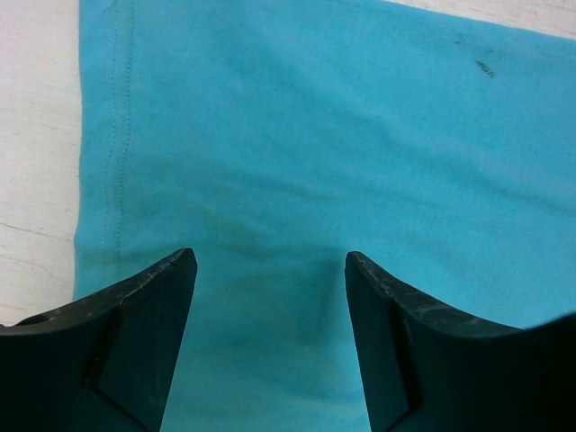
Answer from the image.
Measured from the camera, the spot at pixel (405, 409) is 7.8 centimetres away.
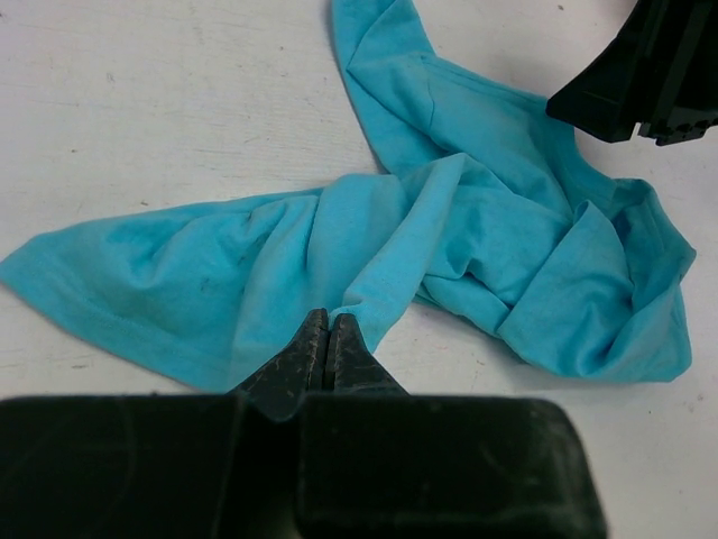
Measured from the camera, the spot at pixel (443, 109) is 31.2 centimetres away.
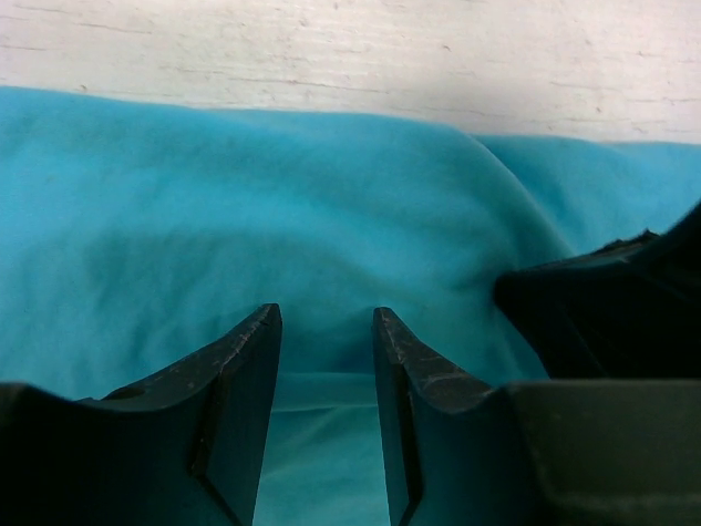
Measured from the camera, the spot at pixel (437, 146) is 15.7 centimetres away.
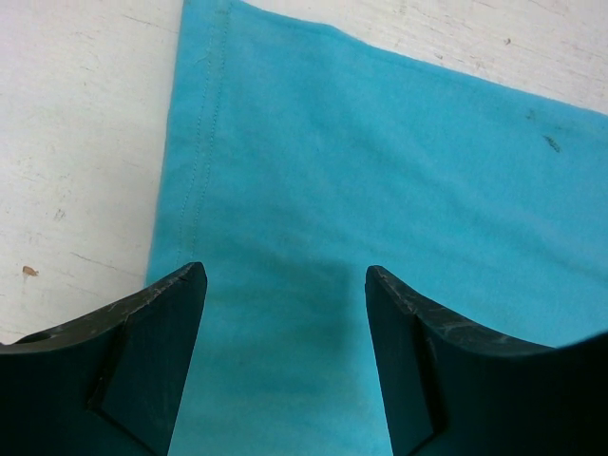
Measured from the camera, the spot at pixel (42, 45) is 16.6 centimetres away.
